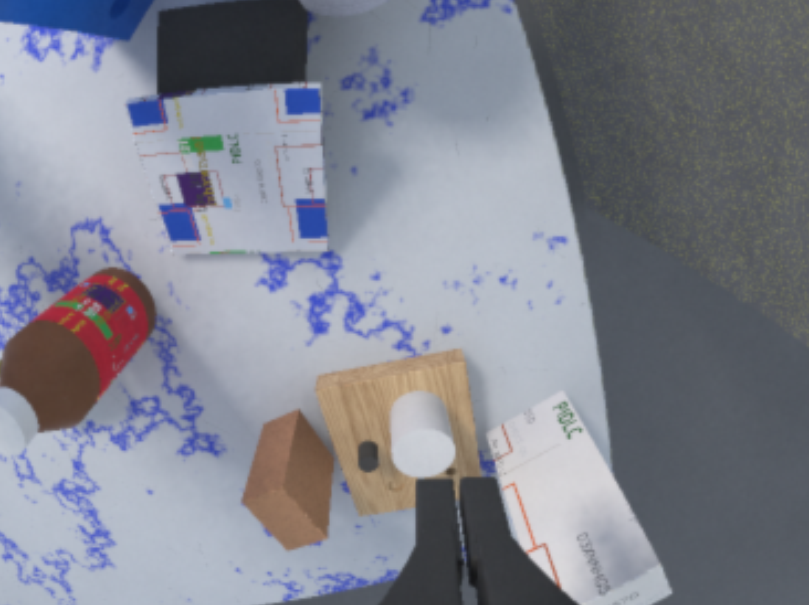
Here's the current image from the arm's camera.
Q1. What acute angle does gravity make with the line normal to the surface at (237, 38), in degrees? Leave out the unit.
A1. 0

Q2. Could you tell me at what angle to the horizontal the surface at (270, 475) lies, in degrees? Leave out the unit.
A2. 90

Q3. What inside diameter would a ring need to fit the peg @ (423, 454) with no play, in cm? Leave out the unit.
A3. 4

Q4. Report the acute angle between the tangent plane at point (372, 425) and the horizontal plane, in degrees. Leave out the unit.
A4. 0

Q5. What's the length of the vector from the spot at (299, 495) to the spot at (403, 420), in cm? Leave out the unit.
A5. 8

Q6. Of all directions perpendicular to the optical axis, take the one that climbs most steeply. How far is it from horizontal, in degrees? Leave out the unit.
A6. 22

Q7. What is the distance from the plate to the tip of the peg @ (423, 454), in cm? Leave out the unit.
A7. 4

